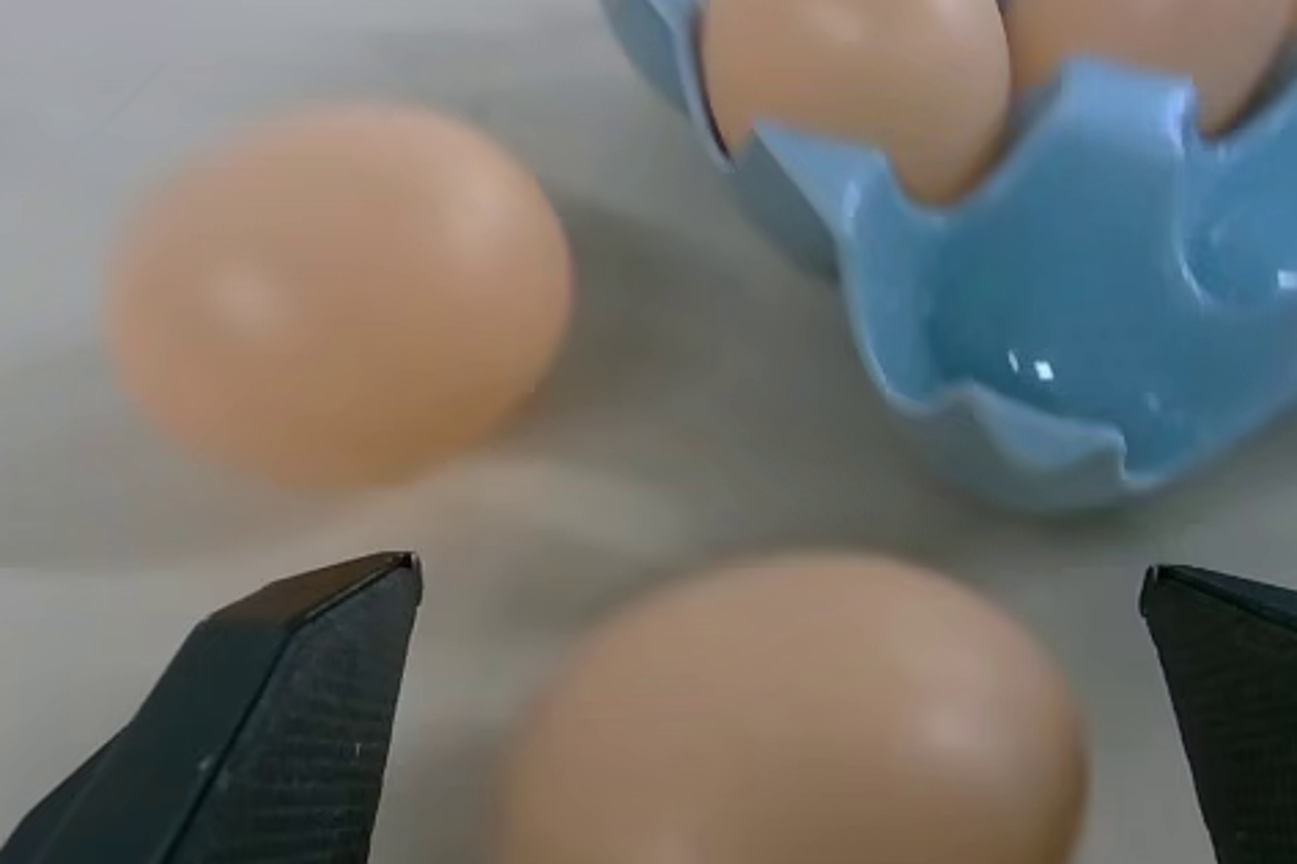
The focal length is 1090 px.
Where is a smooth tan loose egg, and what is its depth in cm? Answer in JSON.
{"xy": [785, 813], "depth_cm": 7.9}
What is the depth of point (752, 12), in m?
0.14
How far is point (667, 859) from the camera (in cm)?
7.8
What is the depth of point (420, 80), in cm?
19.5
